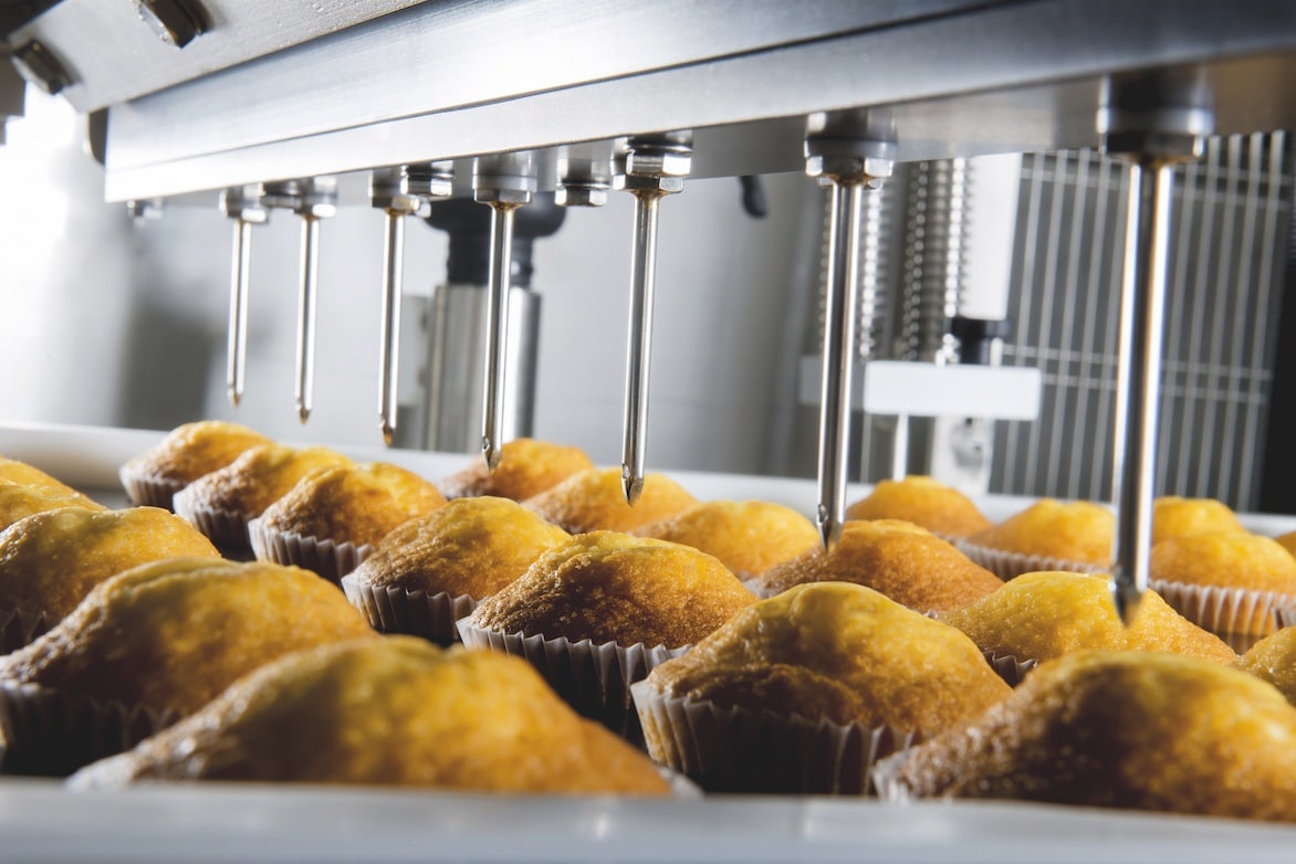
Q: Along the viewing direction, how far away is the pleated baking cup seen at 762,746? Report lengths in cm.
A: In this image, the depth of the pleated baking cup seen at 762,746 is roughly 41.1 cm.
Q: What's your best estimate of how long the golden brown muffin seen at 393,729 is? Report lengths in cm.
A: Measured along its longest side, the golden brown muffin seen at 393,729 is about 8.1 cm.
